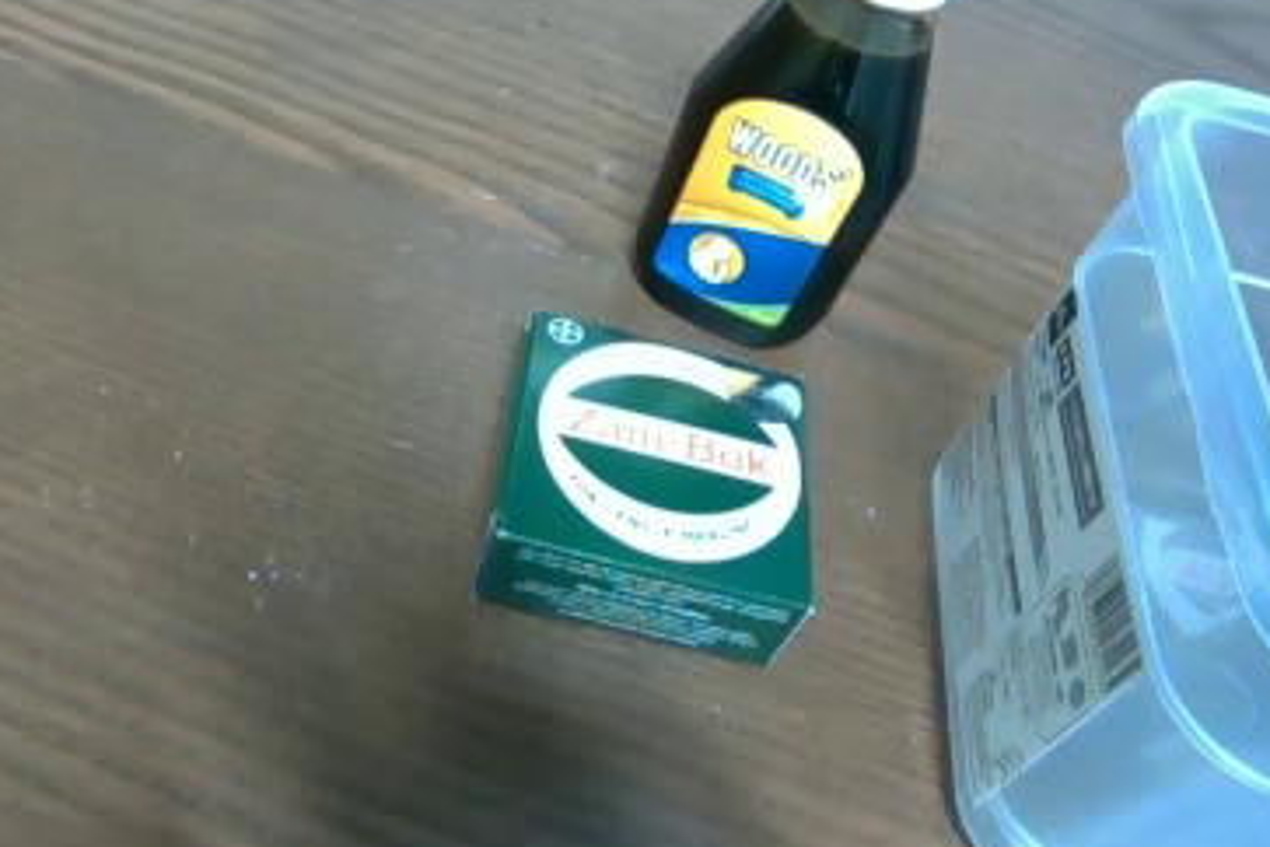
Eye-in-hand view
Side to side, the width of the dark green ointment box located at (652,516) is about 6.2 cm.
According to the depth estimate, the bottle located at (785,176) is 25.3 cm from the camera.
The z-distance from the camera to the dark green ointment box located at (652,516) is 22.4 cm.
